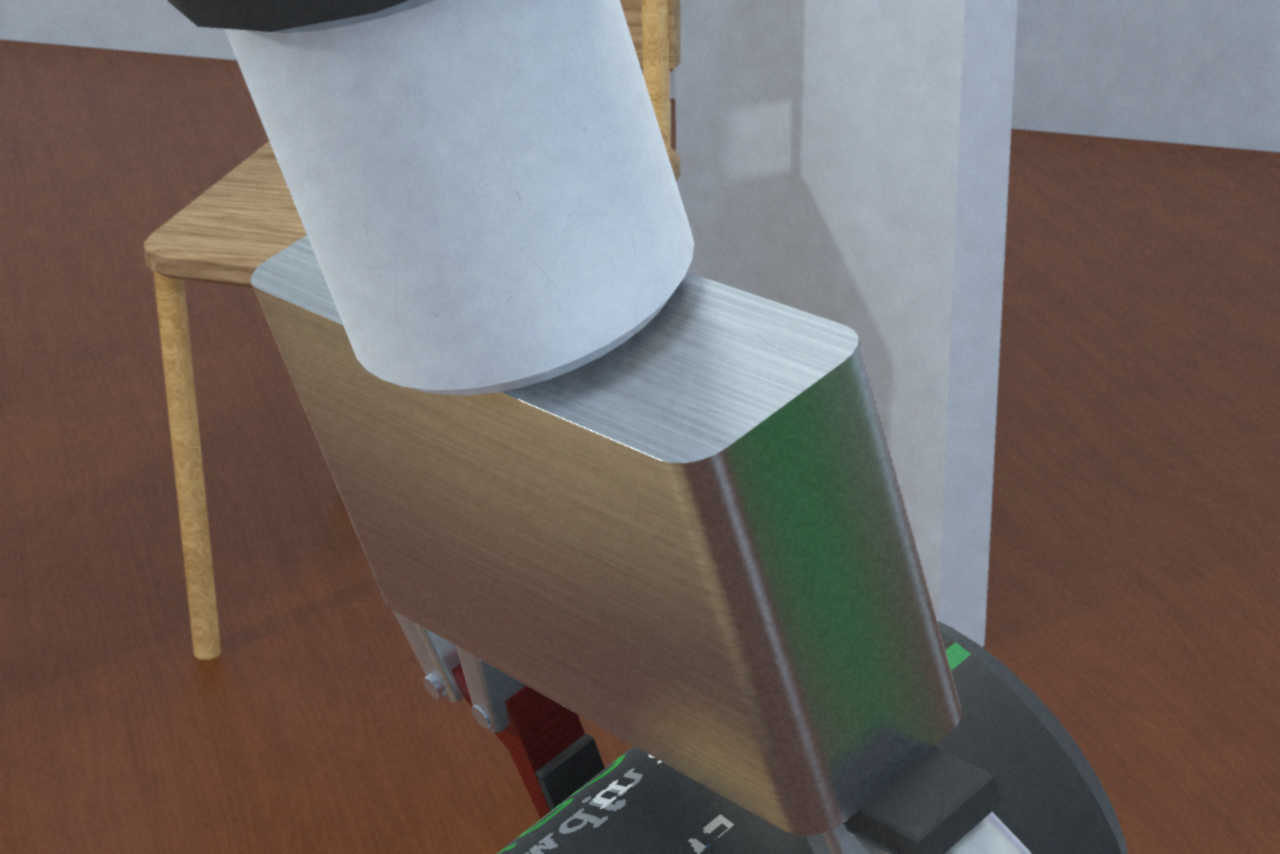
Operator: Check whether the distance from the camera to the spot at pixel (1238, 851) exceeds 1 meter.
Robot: Yes
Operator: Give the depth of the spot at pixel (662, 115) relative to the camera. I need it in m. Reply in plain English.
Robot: Looking through the camera, the spot at pixel (662, 115) is about 2.68 meters away.
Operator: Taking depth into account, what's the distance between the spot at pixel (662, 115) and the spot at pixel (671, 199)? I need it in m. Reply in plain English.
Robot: Measured in 3D, the distance from the spot at pixel (662, 115) to the spot at pixel (671, 199) is 2.35 meters.
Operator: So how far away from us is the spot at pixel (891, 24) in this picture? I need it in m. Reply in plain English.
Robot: Looking through the camera, the spot at pixel (891, 24) is about 2.53 meters away.
